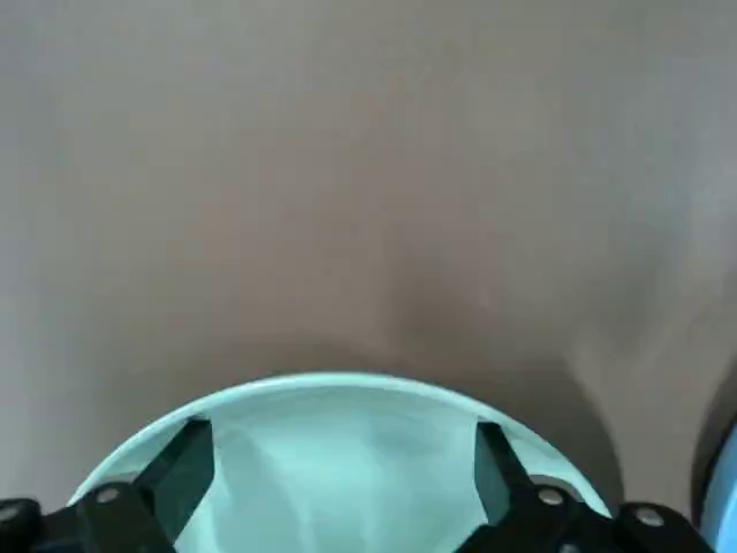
Estimate the distance from the camera to the green plate located at column 346, row 419. In cm, please.
Answer:
15.0
Vertical offset of the green plate located at column 346, row 419 w.r.t. gripper axis, end-effector frame. In cm, please. Use signs: + is up.
Answer:
+0.5
